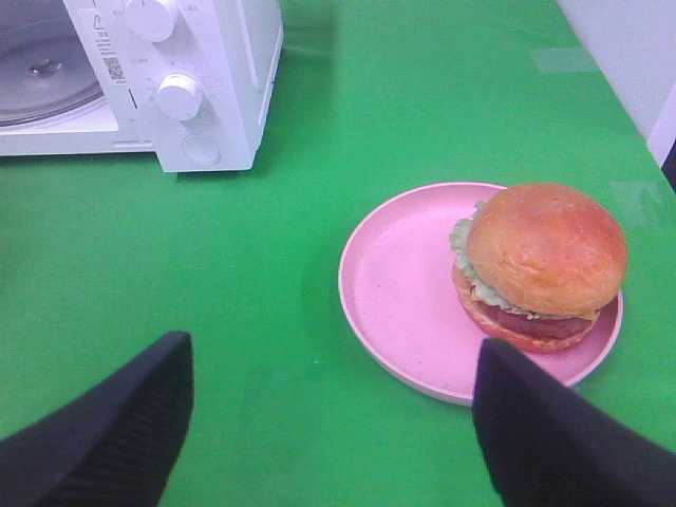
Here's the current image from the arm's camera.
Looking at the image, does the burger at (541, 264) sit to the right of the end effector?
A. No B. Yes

B

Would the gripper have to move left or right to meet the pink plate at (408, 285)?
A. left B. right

B

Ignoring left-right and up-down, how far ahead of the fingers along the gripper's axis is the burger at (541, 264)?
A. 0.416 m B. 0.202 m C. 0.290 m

B

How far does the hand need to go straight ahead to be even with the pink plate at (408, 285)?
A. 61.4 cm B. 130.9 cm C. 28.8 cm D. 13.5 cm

C

